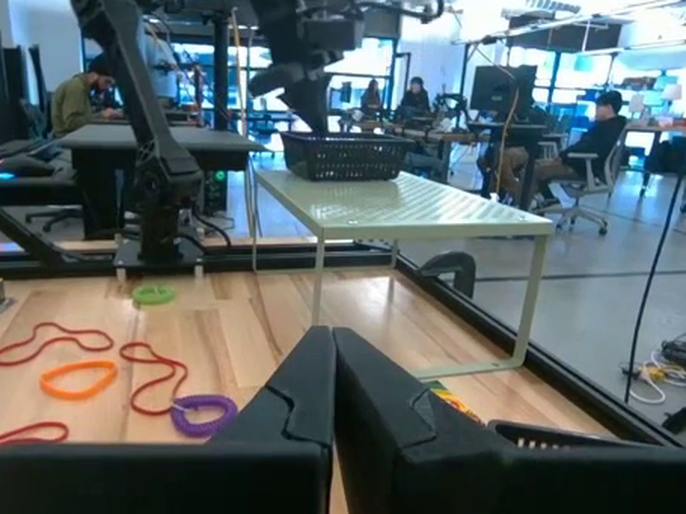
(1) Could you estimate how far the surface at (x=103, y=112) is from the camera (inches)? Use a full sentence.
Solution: The estimated depth of the surface at (x=103, y=112) from the camera is 137.1 inches.
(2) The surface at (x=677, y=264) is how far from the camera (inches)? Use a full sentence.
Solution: The surface at (x=677, y=264) is at a depth of 157.2 inches.
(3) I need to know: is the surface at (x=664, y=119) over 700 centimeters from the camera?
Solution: no
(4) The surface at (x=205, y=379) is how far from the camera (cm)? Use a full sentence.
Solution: Along the camera's viewing axis, the surface at (x=205, y=379) is 44.0 centimeters out.
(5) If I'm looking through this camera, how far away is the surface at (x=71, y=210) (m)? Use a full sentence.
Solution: In camera coordinates, the surface at (x=71, y=210) has a depth of 1.064 meters.
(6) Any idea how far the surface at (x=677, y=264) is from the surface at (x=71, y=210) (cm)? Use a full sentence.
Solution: A straight line from the surface at (x=677, y=264) to the surface at (x=71, y=210) would be 431.1 centimeters long.
